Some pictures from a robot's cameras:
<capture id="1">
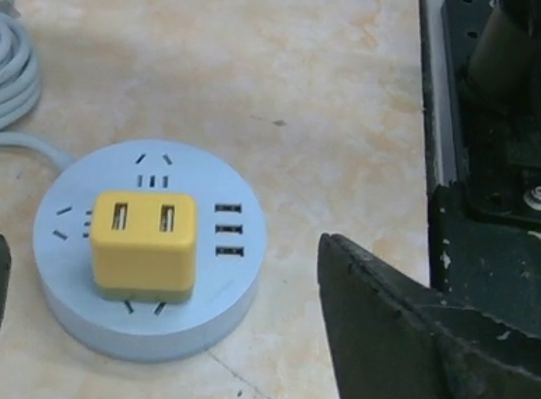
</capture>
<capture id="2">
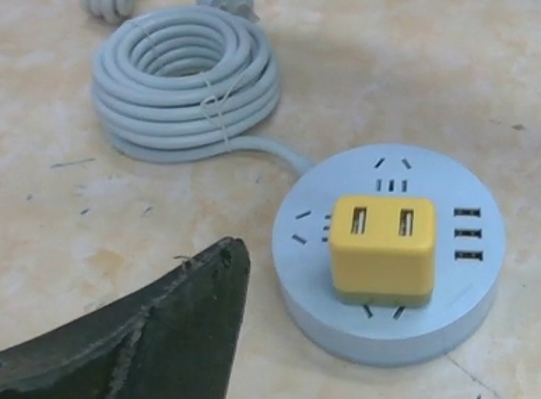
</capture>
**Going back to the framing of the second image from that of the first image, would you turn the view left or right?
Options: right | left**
left

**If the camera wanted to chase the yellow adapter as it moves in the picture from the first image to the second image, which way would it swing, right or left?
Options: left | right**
right

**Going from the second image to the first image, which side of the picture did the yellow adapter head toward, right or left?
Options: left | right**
left

